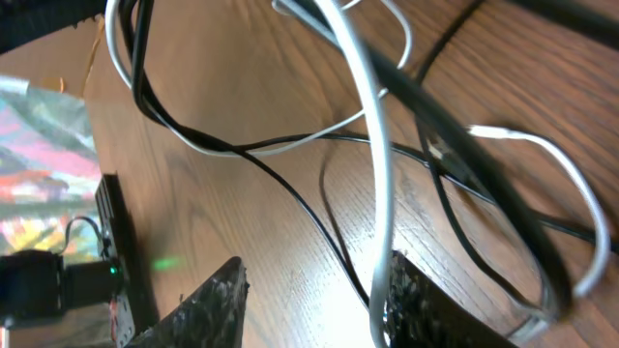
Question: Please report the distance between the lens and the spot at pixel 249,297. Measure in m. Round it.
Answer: 0.31

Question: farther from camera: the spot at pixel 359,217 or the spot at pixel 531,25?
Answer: spot at pixel 359,217

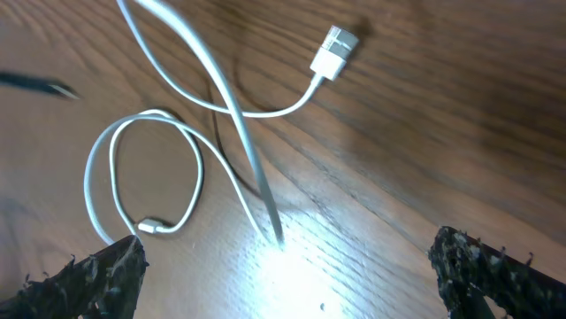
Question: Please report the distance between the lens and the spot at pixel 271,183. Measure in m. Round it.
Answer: 0.19

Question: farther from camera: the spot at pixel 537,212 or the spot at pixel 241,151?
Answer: spot at pixel 241,151

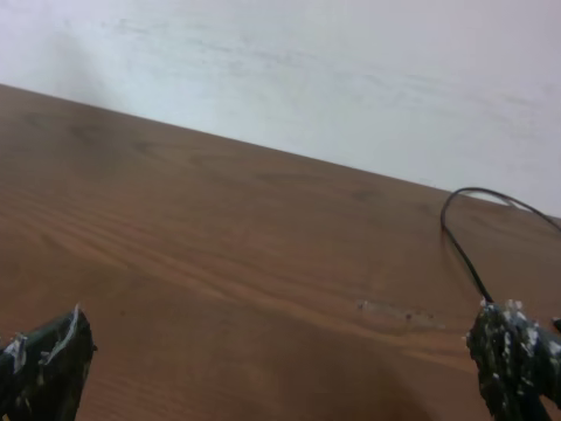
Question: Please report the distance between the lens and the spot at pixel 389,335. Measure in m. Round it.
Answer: 0.33

